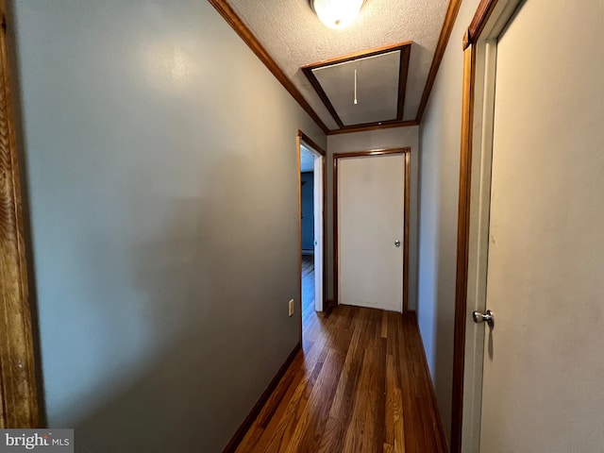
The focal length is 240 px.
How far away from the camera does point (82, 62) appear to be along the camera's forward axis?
0.66 meters

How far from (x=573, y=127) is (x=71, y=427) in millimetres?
1446

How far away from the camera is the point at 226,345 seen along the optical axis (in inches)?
48.8

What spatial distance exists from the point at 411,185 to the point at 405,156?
349 mm

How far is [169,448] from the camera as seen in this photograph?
92cm

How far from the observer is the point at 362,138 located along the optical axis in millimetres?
2918

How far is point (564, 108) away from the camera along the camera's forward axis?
1.76ft

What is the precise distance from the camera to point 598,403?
44cm

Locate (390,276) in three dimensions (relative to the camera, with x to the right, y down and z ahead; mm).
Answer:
(1100, 618, 2963)

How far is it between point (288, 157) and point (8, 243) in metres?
1.66

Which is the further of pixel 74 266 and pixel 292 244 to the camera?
pixel 292 244

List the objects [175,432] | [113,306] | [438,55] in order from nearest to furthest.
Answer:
1. [113,306]
2. [175,432]
3. [438,55]

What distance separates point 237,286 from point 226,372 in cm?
44

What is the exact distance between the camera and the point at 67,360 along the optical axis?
0.64 m

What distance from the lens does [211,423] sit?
1.15 metres

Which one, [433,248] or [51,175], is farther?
[433,248]

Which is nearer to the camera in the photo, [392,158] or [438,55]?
[438,55]

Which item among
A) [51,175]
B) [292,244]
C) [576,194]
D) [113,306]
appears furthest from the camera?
[292,244]

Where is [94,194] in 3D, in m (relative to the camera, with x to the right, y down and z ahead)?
(-0.60, -0.09, 0.69)

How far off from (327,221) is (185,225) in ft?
7.41

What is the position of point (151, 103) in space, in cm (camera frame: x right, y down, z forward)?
(-54, -44, 85)

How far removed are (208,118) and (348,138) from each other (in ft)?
7.24

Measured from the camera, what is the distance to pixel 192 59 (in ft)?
3.39
